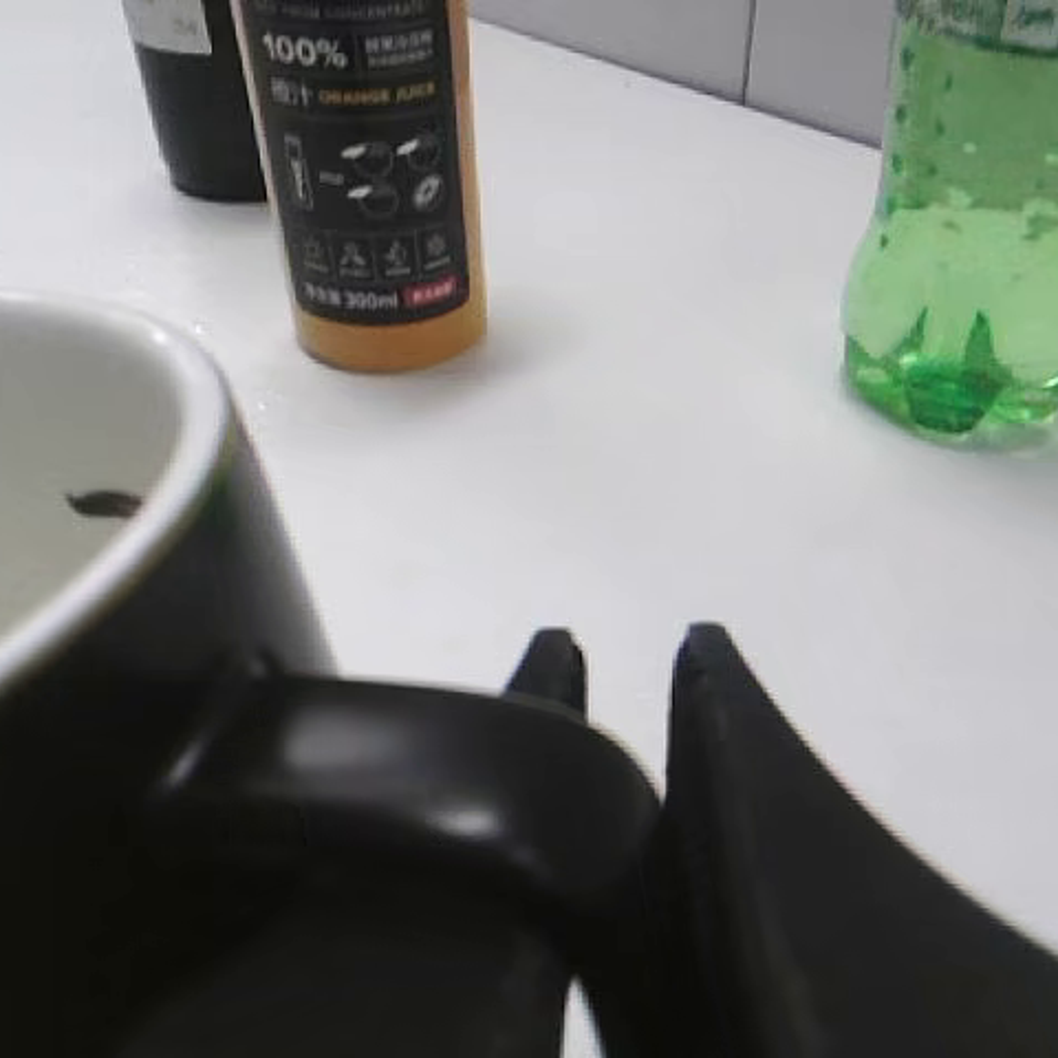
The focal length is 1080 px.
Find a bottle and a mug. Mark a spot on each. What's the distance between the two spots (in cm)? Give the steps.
Bottle: pixel (360, 87), depth ≈ 24.3 cm
Mug: pixel (208, 847), depth ≈ 6.9 cm
Offset in the image plane ≈ 11.8 cm
Depth offset = 24.3 - 6.9 = 17.4 cm
Total distance = sqrt(offset in the image plane^2 + depth offset^2) = sqrt(11.8^2 + 17.4^2) = 21.0 cm
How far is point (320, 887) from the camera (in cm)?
6.8
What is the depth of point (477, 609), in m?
0.218
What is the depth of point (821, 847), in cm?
7.8
